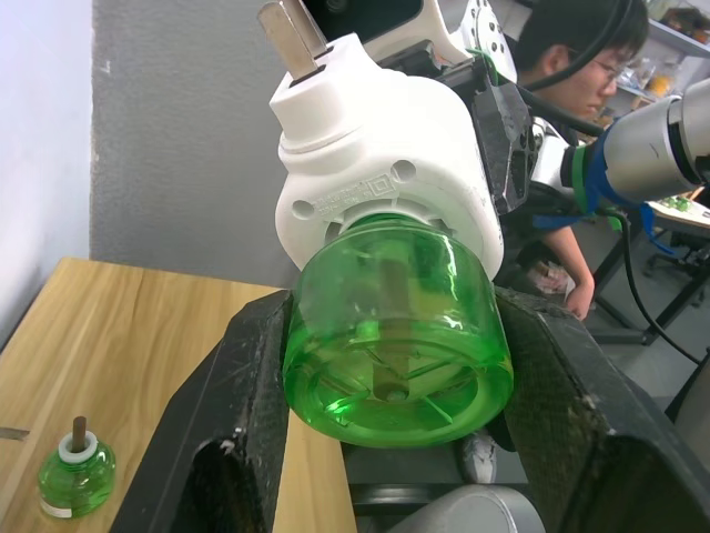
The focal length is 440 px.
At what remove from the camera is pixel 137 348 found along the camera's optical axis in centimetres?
40.9

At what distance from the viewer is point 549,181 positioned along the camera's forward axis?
322mm

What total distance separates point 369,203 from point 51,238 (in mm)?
577

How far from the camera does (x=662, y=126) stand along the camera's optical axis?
10.58 inches

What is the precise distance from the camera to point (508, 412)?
87 millimetres

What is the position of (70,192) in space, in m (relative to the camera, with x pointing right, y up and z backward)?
(-0.385, 0.099, -0.588)

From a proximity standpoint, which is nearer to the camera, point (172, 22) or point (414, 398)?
point (414, 398)

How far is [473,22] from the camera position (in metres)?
0.189

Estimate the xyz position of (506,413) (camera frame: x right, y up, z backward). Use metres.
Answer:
(0.031, -0.030, -0.088)

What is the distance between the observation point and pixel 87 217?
679 millimetres

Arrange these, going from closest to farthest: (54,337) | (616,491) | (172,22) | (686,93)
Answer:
(616,491)
(686,93)
(54,337)
(172,22)

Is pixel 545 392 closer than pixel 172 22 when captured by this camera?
Yes

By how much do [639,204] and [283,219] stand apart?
0.295 metres

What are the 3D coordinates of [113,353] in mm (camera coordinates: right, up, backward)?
(-219, -81, -396)

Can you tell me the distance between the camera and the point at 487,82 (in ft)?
0.475

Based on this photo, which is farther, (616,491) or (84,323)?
(84,323)

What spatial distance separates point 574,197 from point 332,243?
28.9 centimetres

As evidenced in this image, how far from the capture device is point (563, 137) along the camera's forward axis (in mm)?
337

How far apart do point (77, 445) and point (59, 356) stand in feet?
0.501

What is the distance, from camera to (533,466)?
2.93 inches

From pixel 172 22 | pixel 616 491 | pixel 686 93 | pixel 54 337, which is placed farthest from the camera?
pixel 172 22

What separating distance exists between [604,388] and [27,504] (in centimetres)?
35.9

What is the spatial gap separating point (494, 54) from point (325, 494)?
0.331 meters
